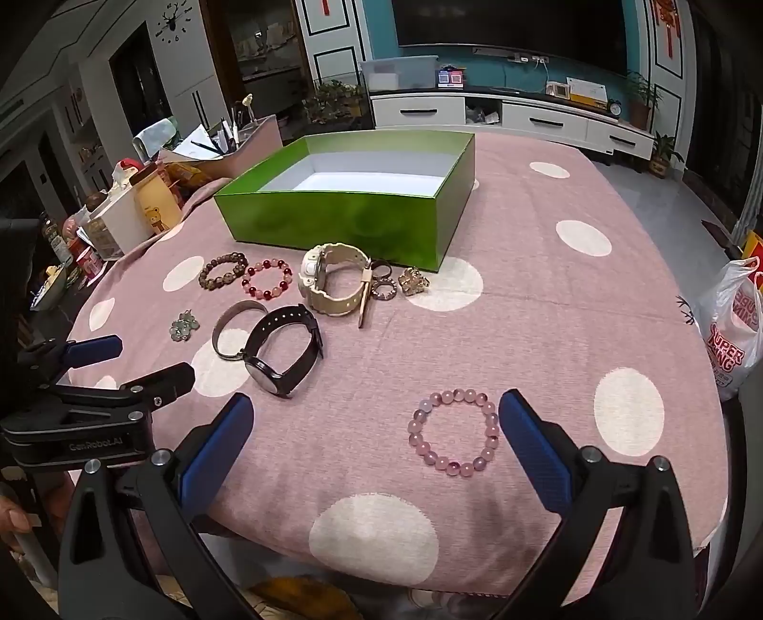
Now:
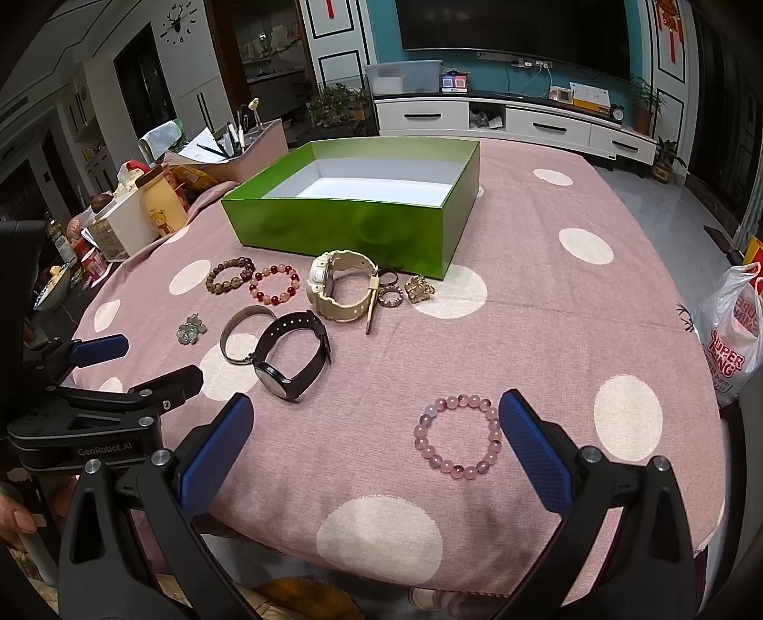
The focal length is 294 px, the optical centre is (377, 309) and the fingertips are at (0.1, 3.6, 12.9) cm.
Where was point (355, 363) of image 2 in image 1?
[348, 357]
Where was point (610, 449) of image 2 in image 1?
[610, 445]
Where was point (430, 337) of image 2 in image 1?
[424, 331]
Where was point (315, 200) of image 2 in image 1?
[307, 193]
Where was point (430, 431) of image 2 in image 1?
[424, 427]
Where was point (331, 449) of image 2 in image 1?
[323, 445]
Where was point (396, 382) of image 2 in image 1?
[390, 376]
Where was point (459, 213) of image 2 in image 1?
[454, 205]
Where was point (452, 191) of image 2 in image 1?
[446, 181]
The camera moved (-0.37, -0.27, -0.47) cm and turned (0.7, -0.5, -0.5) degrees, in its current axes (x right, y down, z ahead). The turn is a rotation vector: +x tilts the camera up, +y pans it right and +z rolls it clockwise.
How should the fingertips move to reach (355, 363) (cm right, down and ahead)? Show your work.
In image 1: (348, 357)
Lens distortion: small
With the camera's turn undone = (348, 357) rotated by (-0.7, 0.5, 0.5) degrees = (350, 360)
Shift in x = 350 - 355 = -5 px, too small to triangulate
Estimated depth: about 21.6 cm
Right of the camera = (x - centre x) * depth / focal length = (355 - 377) * 21.6 / 294 = -1.6 cm
Down from the camera = (y - centre y) * depth / focal length = (363 - 309) * 21.6 / 294 = 4.0 cm
Offset = (right, down, depth) - fingertips = (-1.6, 4.0, 21.6) - (0.1, 3.6, 12.9) = (-1.7, 0.4, 8.7) cm
If I closed now, would that point be between the fingertips? no
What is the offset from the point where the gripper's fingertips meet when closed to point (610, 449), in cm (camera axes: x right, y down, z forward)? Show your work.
In image 1: (610, 445)
Lens distortion: too large to triangulate
Estimated depth: about 13.3 cm
Right of the camera: about 15.6 cm
Down from the camera: about 9.4 cm
Offset = (right, down, depth) - fingertips = (15.6, 9.4, 13.3) - (0.1, 3.6, 12.9) = (15.5, 5.8, 0.4) cm
If I closed now, would that point be between the fingertips? no
